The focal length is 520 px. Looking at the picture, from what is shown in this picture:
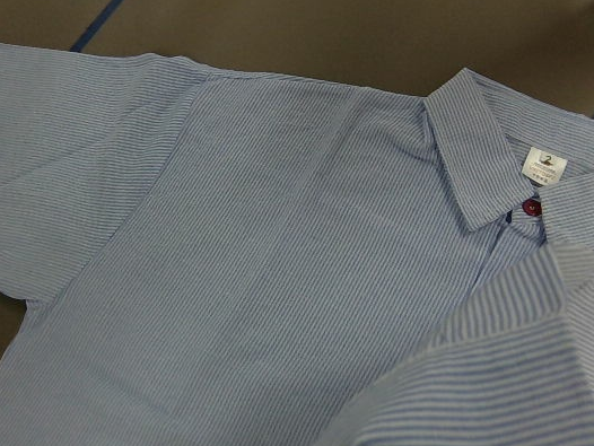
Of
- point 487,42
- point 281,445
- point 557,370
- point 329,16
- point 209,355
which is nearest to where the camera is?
point 557,370

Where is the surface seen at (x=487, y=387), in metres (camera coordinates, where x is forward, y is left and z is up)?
(0.173, -0.063, -0.054)

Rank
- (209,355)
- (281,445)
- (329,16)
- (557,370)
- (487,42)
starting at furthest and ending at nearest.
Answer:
(329,16), (487,42), (209,355), (281,445), (557,370)

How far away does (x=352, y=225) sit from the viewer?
1.216ft

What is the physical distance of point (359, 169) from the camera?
38.3cm

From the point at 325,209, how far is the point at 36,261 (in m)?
0.220

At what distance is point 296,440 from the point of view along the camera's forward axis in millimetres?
333

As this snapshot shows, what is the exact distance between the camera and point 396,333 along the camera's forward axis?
34.5 centimetres

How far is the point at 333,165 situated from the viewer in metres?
0.387

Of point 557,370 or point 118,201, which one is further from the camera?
point 118,201

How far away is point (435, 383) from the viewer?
177 mm

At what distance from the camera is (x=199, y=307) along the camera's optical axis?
36.9cm

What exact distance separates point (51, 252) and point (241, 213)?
14.7 centimetres

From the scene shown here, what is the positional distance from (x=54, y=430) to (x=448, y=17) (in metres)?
0.419

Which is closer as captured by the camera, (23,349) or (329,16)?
(23,349)

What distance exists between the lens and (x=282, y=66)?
418mm

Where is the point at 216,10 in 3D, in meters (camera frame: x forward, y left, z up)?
(0.443, 0.069, 0.182)

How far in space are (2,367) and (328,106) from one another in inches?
11.91

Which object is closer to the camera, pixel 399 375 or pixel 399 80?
pixel 399 375

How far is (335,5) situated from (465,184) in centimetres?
18.8

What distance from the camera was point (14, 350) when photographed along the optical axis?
37.8 centimetres

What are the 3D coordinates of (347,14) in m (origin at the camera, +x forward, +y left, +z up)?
(0.425, -0.041, 0.172)

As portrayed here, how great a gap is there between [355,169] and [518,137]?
121 millimetres
